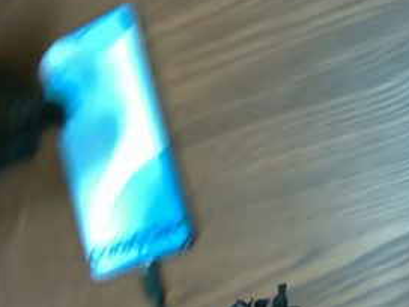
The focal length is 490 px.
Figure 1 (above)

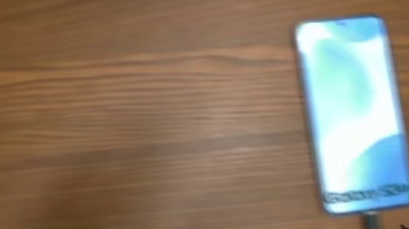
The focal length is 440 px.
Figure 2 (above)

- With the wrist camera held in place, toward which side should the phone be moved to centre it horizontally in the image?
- left
